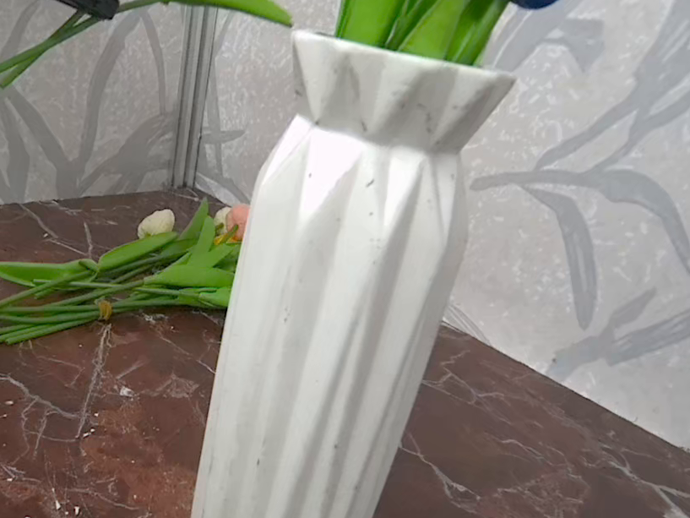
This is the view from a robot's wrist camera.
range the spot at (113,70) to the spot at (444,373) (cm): 58.4
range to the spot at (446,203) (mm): 195
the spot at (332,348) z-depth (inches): 7.6
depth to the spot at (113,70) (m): 0.772
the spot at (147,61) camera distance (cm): 81.0
